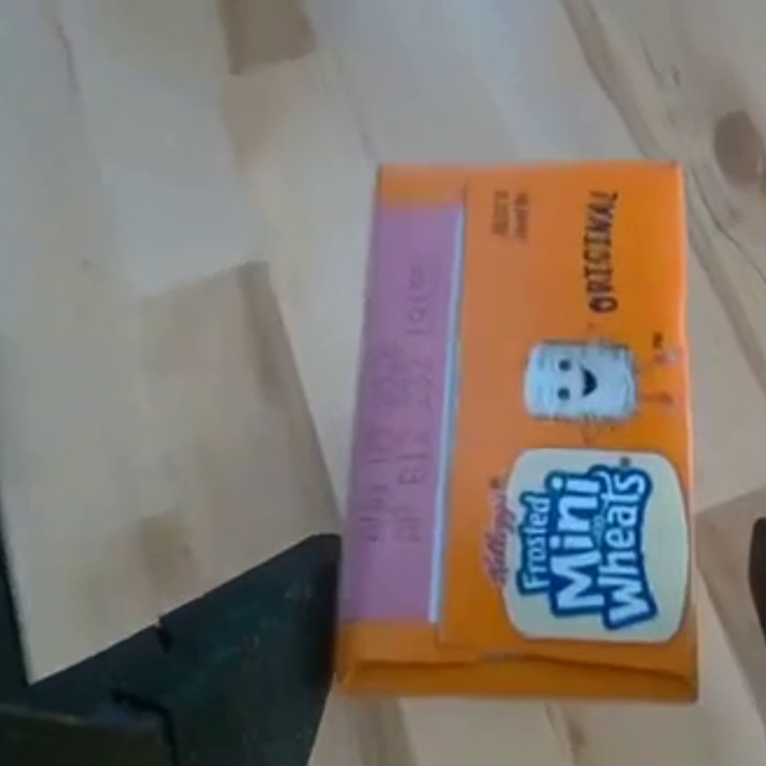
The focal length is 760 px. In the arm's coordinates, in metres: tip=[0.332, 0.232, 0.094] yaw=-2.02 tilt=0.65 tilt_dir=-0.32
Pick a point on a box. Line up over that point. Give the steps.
Box: pixel (524, 433)
Where the gripper would land: (550, 548)
Error right in the image ≈ -0.003 m
Error up in the image ≈ 0.012 m
Image right, in the arm's axes = (cos(yaw), sin(yaw)) = (cos(-2.02), sin(-2.02)) = (-0.434, -0.901)
Image up, in the arm's axes = (-sin(yaw), cos(yaw)) = (0.901, -0.434)
Move = error right × image right + error up × image up = -0.003 × (-0.434, -0.901) + 0.012 × (0.901, -0.434) = (0.012, -0.003) m
Target = tip + move = (0.332, 0.232) + (0.012, -0.003) = (0.344, 0.229) m
Distance to move = √(0.012² + (-0.003)²) = 0.012 m
Lined up to begin with (within 0.02 m)? 0.012 < 0.02, so yes
